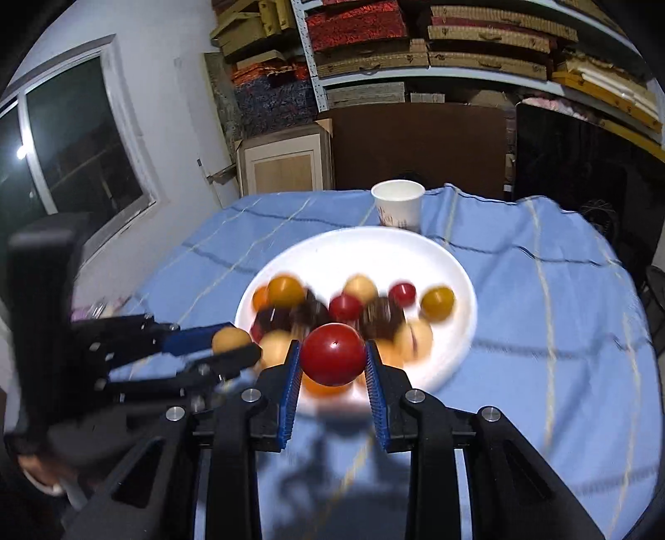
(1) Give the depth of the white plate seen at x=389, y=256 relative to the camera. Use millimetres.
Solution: 327 millimetres
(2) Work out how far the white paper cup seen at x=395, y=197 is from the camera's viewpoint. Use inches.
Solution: 12.1 inches
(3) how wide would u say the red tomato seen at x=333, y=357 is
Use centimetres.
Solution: 2.9 centimetres
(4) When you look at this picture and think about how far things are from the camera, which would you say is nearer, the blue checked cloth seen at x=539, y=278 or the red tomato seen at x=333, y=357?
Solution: the red tomato
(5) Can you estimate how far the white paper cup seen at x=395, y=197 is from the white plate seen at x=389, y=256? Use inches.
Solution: 3.0 inches
